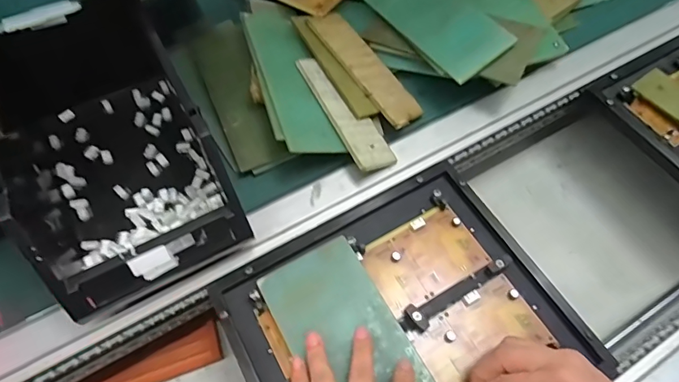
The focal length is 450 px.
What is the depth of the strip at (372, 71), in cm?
51.4
